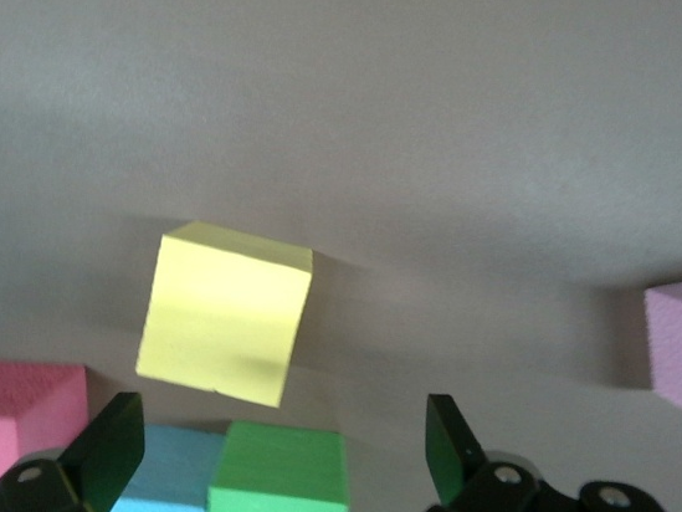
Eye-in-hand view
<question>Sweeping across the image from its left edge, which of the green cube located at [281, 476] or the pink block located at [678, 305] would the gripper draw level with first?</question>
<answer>the green cube</answer>
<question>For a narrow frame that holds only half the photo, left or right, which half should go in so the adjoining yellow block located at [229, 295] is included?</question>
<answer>left</answer>
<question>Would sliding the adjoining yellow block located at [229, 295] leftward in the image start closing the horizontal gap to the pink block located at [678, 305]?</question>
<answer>no</answer>
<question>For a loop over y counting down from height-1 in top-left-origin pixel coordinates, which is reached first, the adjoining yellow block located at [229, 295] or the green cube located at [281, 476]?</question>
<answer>the green cube</answer>
